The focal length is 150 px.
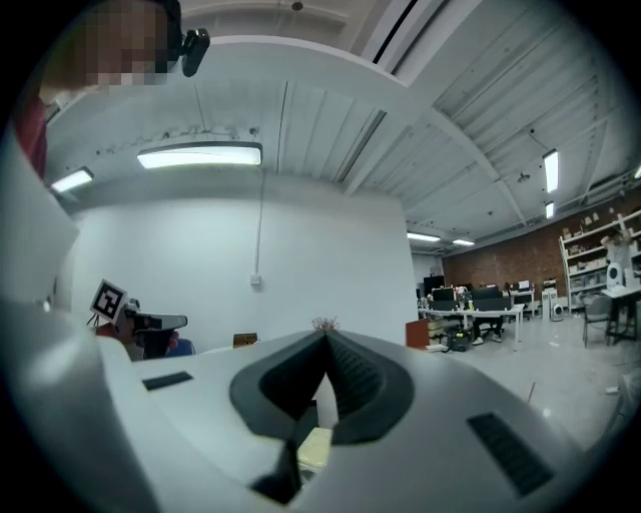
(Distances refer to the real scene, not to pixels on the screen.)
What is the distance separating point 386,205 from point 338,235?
0.99m

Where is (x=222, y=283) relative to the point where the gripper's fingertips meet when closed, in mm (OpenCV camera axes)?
(-963, 205, 1113)

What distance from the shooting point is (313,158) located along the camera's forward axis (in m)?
1.52

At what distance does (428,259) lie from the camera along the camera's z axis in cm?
565.0

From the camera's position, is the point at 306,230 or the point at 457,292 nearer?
the point at 306,230

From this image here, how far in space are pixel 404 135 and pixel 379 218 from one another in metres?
1.07

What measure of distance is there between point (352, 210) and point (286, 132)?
1.15 meters

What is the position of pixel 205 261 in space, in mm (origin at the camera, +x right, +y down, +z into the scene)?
(-1159, 56, 1207)

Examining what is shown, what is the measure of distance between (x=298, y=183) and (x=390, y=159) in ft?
3.72

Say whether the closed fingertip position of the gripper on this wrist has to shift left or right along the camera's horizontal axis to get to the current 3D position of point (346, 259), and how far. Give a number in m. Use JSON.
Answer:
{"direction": "right", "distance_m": 0.210}

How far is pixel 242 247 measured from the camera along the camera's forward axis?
135.5cm

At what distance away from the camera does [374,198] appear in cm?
206.7

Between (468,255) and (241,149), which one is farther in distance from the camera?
(468,255)

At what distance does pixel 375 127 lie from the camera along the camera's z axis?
1.13 metres

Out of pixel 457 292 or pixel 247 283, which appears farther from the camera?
pixel 457 292

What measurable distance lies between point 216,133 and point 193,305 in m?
1.62

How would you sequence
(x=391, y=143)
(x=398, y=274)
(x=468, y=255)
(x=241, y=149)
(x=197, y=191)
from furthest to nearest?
(x=468, y=255) > (x=398, y=274) > (x=197, y=191) > (x=391, y=143) > (x=241, y=149)

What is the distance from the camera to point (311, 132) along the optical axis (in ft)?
3.91

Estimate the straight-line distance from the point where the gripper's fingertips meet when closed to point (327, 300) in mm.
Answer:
1447

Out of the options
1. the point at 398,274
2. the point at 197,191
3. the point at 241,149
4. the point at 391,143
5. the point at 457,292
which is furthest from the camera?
the point at 457,292

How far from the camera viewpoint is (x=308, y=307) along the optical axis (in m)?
1.42

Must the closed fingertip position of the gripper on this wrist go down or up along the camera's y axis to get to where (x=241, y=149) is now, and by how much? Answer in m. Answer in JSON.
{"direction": "up", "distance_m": 0.849}

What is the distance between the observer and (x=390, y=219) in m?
2.07

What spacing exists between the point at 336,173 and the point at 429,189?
1.54 m

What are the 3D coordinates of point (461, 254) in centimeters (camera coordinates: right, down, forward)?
(508.9, -0.5, 467.8)

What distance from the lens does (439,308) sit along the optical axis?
10.822 feet

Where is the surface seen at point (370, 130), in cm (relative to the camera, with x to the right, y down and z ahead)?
(40.0, -118.2, 117.1)
